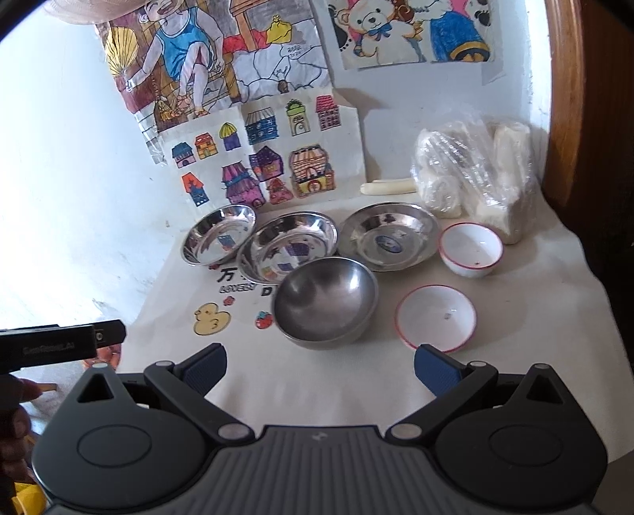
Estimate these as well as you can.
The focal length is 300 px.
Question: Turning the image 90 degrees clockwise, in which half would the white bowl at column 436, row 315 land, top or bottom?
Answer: Bottom

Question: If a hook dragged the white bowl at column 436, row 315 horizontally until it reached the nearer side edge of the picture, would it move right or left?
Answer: Right

